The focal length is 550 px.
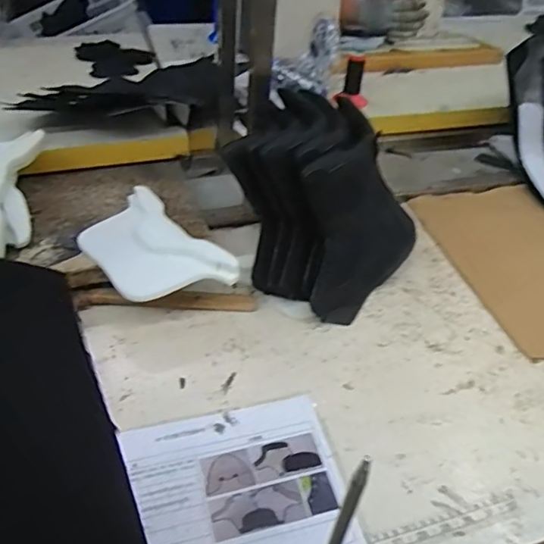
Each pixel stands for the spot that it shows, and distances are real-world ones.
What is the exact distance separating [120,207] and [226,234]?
161 mm

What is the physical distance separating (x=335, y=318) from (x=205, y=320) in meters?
0.16

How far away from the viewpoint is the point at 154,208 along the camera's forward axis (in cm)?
73.2

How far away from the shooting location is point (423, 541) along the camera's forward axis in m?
0.51

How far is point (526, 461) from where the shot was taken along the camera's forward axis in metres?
0.57

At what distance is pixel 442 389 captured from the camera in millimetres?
635

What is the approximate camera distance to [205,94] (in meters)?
0.92

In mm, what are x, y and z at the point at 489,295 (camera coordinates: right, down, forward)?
(298, 33, 755)

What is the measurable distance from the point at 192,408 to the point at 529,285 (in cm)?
49.9

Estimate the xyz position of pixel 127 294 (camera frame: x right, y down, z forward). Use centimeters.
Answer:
(-16.8, 2.6, 64.1)

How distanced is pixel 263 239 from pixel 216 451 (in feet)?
0.87

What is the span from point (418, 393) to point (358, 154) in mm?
292

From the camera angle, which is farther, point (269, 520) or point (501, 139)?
point (501, 139)

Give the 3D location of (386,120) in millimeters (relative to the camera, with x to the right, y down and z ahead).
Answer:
(215, -285, 1041)

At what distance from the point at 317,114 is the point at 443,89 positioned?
0.52 metres

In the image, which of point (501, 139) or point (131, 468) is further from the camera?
point (501, 139)

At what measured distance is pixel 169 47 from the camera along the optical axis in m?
1.18

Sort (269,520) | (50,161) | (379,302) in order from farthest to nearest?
(50,161) → (379,302) → (269,520)

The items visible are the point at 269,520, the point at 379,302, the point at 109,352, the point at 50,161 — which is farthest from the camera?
the point at 50,161

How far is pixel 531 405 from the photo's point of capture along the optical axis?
62.8 centimetres

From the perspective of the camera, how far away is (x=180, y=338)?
66.9cm

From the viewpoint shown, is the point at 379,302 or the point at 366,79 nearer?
the point at 379,302

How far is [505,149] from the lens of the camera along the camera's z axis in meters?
1.06
